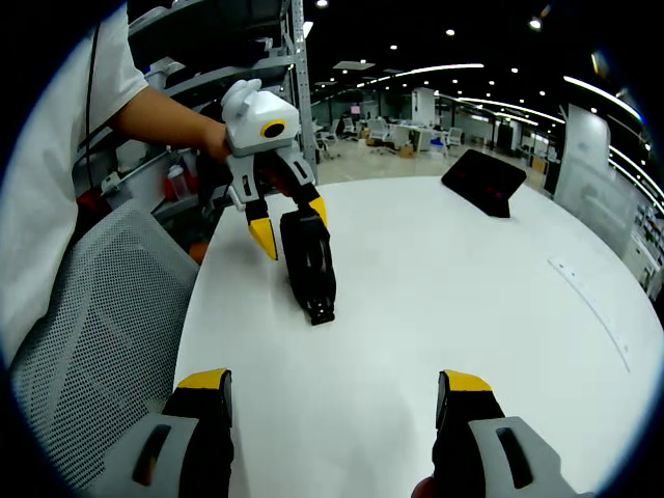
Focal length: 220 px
Does point <361, 102> lie farther from the camera than point <292, 448>?
yes

Camera distance of point <265, 379>? Report lengths in cm.
16.8 centimetres

Is point <218, 194> or is point <319, 381> the farther one from the camera?
point <218, 194>

point <498, 123> vs point <238, 231>, which is further away
point <498, 123>

Please compute the straight-line distance between point <238, 231> and point <319, 381>. Report lengths in cm.
32.1 centimetres

Tell me the distance between point <498, 123> and point <292, 448>. Report lengths in cm.
659.8 centimetres

